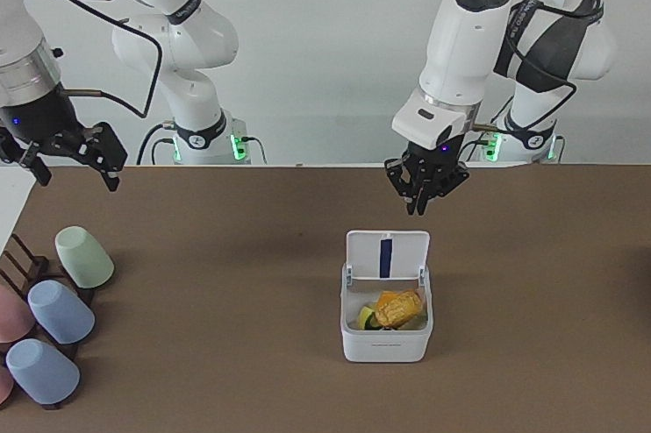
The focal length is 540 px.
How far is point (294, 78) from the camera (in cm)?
177.5
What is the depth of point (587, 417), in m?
0.901
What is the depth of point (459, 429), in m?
0.887
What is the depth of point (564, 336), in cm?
99.1
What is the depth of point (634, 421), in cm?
89.9
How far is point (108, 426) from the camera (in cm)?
87.6
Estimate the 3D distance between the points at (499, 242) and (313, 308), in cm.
41.0
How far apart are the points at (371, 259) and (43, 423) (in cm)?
60.0
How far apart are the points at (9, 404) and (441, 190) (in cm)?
78.9
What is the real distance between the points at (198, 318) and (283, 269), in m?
0.186
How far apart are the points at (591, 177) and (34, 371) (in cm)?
115.0
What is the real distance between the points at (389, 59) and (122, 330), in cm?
121.5
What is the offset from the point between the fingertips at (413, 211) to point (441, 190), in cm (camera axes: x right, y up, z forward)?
4.0, 2.8, -4.5
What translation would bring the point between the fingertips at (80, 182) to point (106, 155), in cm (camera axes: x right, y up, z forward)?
6.7, 2.3, -6.5
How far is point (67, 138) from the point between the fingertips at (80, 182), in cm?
9.9
